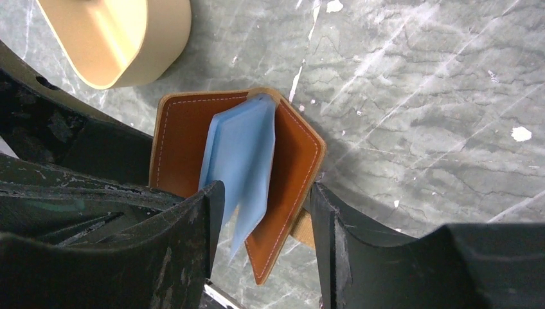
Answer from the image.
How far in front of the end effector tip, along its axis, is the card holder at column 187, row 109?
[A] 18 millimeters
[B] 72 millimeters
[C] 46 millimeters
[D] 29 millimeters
D

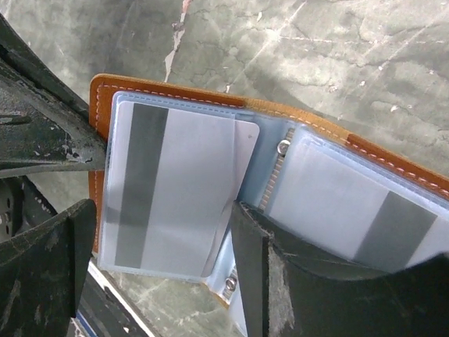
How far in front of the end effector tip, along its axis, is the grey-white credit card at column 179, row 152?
7 millimeters

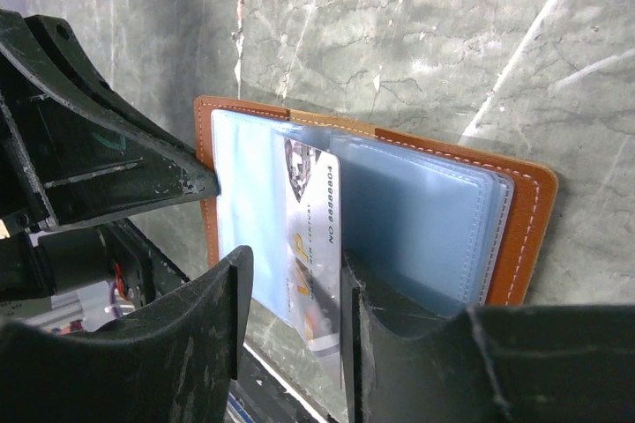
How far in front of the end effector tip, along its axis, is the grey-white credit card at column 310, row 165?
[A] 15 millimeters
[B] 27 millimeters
A

